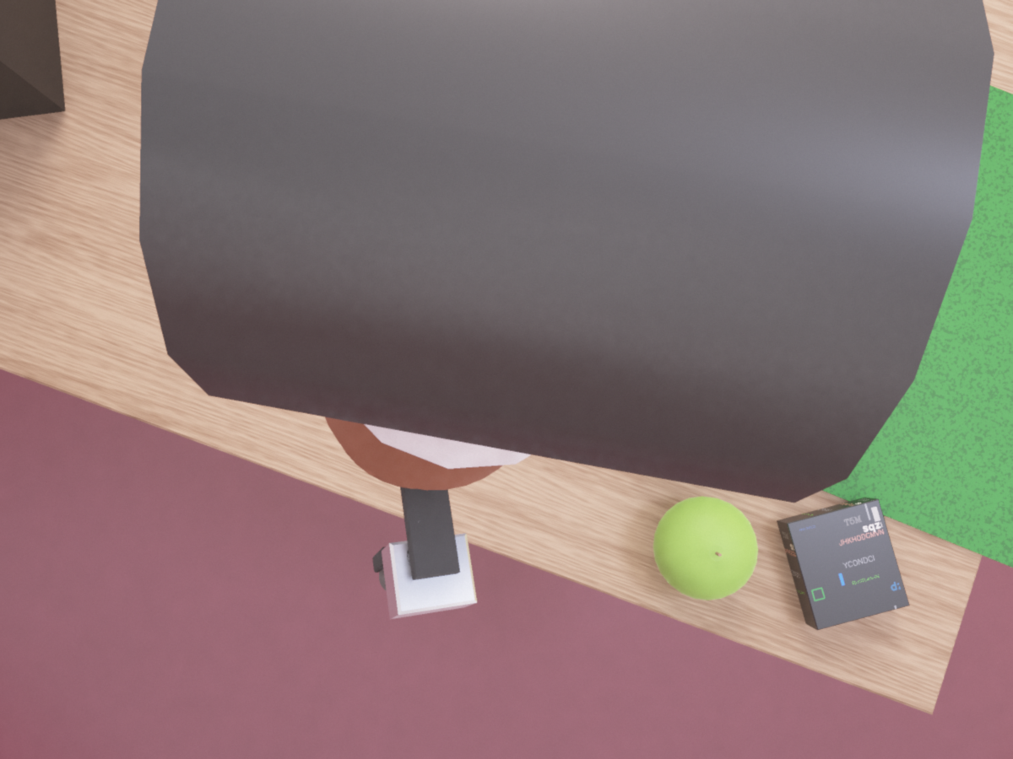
Q: Seen from the camera, which is farther off, the box at <842, 562> or pixel <182, 115>?
A: The box at <842, 562>
Q: Looking at this photo, what's the depth of pixel <622, 346>?
A: Around 12.4 cm
Q: Which lies at a shorter distance from the camera: pixel <298, 261> or pixel <809, 524>?
A: Pixel <298, 261>
Q: Pixel <382, 386> is how far from the camera?
A: Around 13.7 cm
Q: How much farther off is pixel <728, 488> than pixel <468, 122>?
A: Around 4.5 cm
Q: Can you estimate how far the box at <842, 562> is from pixel <468, 122>?
A: Around 65.4 cm
